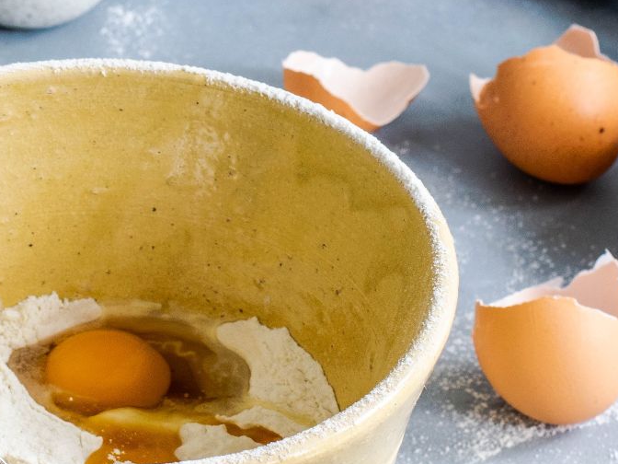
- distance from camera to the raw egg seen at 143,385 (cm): 81
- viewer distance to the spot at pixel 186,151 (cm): 82
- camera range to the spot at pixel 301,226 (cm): 81
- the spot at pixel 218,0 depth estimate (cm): 105
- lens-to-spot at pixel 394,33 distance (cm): 103
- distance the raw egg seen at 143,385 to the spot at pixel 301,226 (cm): 7
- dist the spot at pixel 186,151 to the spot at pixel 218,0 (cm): 24
